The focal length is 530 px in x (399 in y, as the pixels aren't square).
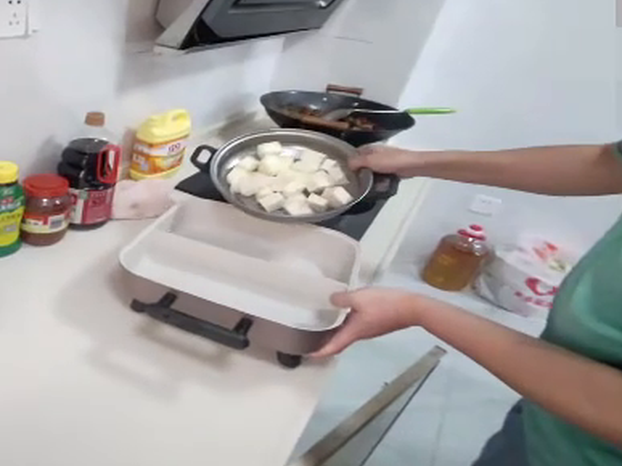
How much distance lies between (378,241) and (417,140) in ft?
1.94

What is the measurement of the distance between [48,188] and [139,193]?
31.8 centimetres

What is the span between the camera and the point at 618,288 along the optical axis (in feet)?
2.08

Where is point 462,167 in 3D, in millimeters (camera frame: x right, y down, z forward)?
(230, -145, 983)

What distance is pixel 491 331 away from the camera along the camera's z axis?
2.338 ft

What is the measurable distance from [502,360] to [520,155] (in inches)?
17.66

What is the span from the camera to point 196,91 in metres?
1.35

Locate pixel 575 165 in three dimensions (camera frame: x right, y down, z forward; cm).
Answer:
(37.0, -14.4, 96.7)

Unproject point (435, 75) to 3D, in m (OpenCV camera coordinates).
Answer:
(0.355, -0.602, 1.670)

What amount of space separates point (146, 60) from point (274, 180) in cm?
45.3

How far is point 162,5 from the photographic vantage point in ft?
3.02

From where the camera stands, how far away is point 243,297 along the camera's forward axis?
809mm

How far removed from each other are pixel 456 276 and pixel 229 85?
163.9 cm

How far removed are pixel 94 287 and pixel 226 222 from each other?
27.9 centimetres

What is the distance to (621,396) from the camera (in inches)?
23.94

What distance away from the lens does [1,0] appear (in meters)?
0.57

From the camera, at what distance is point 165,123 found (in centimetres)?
111.1

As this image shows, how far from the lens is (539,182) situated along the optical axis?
1.00 m
